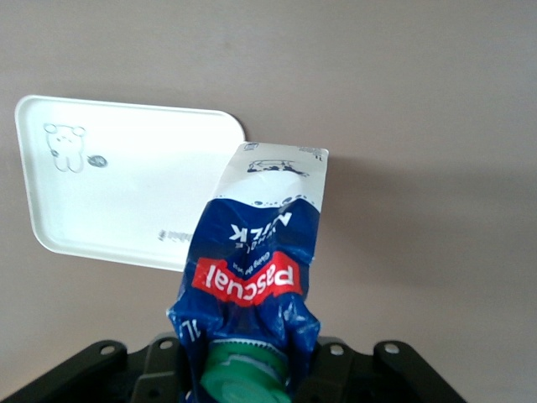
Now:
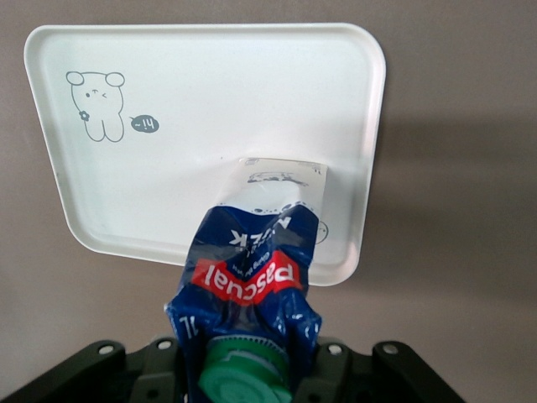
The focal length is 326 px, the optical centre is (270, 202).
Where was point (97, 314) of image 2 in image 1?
[49, 305]
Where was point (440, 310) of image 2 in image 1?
hidden
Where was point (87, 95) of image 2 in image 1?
[58, 140]
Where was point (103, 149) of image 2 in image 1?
[66, 176]
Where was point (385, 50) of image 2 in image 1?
[245, 127]
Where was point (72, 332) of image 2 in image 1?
[25, 323]
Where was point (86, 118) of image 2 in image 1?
[55, 155]
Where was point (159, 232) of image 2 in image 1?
[103, 238]
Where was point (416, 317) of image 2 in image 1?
hidden
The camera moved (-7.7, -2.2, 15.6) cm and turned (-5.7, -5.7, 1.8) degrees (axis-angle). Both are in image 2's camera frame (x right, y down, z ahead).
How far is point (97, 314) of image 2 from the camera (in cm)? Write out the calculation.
In image 1: (49, 305)
Lens distortion: small
With the camera's turn undone = (49, 305) rotated by (5.7, 5.7, -1.8) degrees = (101, 271)
Shift in y = 271 - 314 = -43 px
Pixels from centre = 271 - 202 = 69 px
Depth = (focal length * move down - pixels from centre * move ahead) / shift = (326 * (-2.2) - 69 * 15.6) / (-43) = (-717.2 - 1076.4) / (-43) = -1793.6 / (-43) = 41.7 cm
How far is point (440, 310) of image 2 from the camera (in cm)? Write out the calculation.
In image 1: hidden, so can't triangulate
Depth ≈ 30.1 cm
